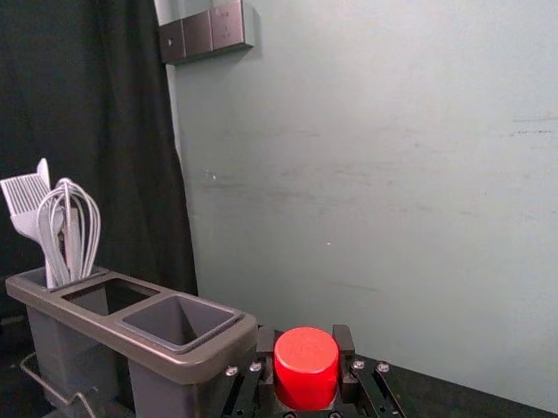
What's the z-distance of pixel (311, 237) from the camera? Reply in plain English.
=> 79.1 cm.
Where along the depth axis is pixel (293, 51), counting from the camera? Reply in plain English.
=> It's about 72.3 cm away.
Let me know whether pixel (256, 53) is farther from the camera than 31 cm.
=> Yes.
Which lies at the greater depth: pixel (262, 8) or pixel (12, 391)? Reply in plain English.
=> Farther: pixel (262, 8)
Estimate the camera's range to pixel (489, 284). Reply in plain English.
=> Maybe 61.2 cm.
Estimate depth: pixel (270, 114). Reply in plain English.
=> Roughly 78.5 cm from the viewpoint.
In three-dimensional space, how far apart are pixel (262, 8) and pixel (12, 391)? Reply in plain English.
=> ~76.8 cm
